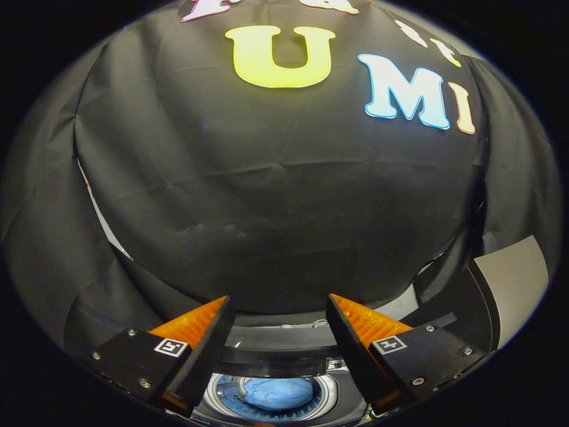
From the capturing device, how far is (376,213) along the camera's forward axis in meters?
0.669

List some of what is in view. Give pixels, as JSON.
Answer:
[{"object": "blue clothes", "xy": [278, 392]}, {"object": "lid", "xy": [282, 341]}, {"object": "washing machine", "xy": [349, 397]}]

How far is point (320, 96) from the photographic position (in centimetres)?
45.6

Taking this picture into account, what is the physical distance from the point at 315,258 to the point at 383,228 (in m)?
0.311

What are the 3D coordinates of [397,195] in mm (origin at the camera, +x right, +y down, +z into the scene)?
(422, -82, 639)

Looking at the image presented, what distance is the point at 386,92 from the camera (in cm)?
44.3

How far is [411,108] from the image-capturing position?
0.462 metres

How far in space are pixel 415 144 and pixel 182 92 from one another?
76.0cm

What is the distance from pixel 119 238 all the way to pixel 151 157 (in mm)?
320

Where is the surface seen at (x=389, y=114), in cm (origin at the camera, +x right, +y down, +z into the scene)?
(34.0, -37.6, 48.7)

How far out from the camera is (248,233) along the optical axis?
0.626 m

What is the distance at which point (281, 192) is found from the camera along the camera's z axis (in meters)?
0.586

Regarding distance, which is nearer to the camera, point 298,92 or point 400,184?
point 298,92

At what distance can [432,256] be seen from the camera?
89.8 centimetres

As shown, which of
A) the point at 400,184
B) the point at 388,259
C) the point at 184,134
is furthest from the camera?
the point at 388,259

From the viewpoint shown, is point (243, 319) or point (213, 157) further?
point (243, 319)

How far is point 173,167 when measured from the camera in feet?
1.531

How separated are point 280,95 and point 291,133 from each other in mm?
134
